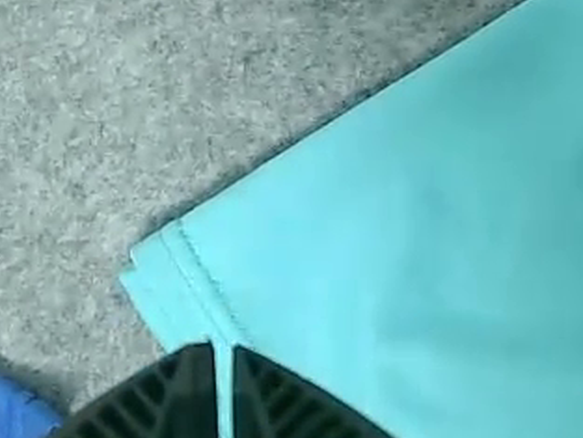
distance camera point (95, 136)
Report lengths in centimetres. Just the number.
27.5
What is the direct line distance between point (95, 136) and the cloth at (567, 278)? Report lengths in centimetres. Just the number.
15.4
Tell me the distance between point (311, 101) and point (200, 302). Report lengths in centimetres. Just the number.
7.3
